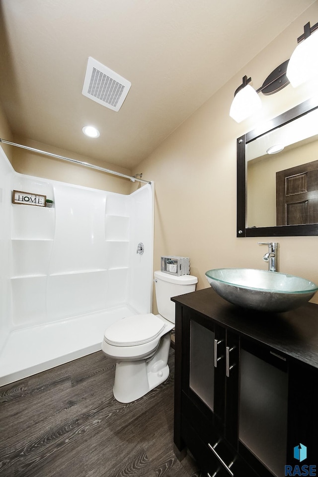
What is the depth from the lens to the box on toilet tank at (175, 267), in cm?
146.7
